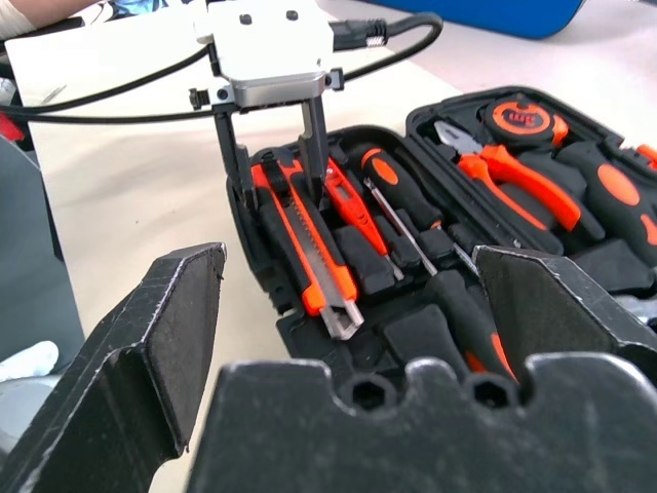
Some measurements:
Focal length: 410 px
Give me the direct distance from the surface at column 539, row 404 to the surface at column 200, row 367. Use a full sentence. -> From the surface at column 539, row 404 to the surface at column 200, row 367 it is 0.061 metres.
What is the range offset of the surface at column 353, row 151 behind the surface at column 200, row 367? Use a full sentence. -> Relative to the surface at column 200, row 367, the surface at column 353, row 151 is further back by 0.242 metres.
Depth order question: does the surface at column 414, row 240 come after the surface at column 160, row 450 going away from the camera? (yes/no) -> Yes.
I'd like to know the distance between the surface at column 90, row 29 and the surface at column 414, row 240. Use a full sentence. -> The surface at column 414, row 240 lies at a distance from the surface at column 90, row 29 of about 0.567 metres.
